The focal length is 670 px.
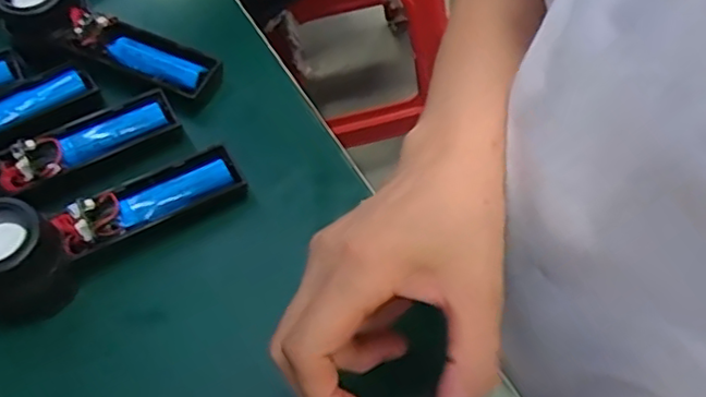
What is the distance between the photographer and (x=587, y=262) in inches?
10.97

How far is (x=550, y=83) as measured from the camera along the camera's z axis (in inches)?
11.35

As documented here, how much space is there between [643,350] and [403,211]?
112 millimetres

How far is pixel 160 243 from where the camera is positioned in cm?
41.0

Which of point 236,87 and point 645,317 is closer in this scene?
point 645,317

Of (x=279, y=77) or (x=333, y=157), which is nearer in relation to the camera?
(x=333, y=157)

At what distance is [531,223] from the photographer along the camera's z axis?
0.30 meters

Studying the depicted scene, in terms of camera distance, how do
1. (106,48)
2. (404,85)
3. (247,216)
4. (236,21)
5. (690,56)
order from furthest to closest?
(404,85), (236,21), (106,48), (247,216), (690,56)

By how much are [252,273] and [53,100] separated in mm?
182

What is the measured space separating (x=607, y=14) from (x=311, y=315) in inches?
6.51

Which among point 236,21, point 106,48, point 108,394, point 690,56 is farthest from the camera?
point 236,21

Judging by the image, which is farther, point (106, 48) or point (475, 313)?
point (106, 48)

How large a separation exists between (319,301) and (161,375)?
0.16 m

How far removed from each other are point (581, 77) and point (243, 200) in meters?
0.23

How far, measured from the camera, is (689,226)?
9.12 inches

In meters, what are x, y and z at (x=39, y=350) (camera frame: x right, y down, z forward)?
(-0.177, 0.086, 0.390)

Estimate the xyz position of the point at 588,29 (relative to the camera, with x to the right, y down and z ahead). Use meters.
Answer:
(0.095, -0.068, 0.268)

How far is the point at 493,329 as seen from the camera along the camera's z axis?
0.894 ft

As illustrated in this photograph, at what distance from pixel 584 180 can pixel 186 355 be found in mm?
241

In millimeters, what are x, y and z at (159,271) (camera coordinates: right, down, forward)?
(-114, 43, 405)

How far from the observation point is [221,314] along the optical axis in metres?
0.40

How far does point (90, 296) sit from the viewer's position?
40.4 centimetres

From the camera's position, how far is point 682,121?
22.7cm
